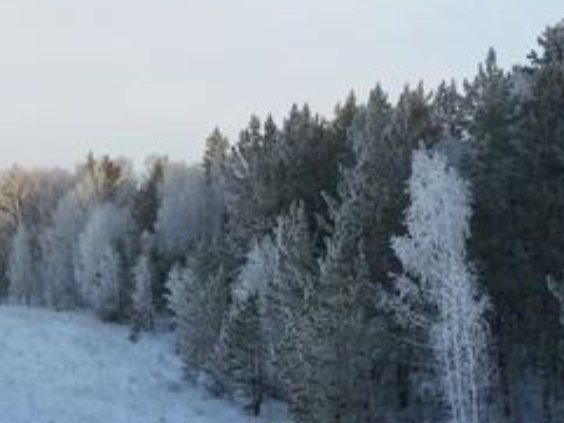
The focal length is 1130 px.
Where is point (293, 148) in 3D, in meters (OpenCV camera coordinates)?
(0.55, -2.94, 52.78)

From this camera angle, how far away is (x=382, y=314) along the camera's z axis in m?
44.3

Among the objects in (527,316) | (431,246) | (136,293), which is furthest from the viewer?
(136,293)

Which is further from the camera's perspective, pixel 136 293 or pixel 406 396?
pixel 136 293

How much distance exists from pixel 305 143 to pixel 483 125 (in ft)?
35.3

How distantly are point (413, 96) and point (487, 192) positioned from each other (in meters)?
6.41

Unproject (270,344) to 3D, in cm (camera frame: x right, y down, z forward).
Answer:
(-46, 532, 4493)

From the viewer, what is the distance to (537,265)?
141 ft

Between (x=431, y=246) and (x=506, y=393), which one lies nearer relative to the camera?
(x=431, y=246)

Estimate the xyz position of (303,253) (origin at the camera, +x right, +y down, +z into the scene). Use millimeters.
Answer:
(784, 1563, 41805)

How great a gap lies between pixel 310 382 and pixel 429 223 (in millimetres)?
6912

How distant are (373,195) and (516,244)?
5855 millimetres

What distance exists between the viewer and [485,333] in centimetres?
3865

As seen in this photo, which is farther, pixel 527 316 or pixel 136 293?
pixel 136 293

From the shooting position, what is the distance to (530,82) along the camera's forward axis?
46.8 metres

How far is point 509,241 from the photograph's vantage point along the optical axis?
43.5 metres

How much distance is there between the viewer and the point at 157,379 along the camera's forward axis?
54.5m

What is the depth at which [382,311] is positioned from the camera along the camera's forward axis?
145ft

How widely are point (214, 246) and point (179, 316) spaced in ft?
16.4

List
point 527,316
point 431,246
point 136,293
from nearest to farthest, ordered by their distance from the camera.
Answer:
point 431,246 → point 527,316 → point 136,293

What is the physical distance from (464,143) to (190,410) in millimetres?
15960

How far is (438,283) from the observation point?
3795 centimetres

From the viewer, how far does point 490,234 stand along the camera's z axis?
4389 centimetres
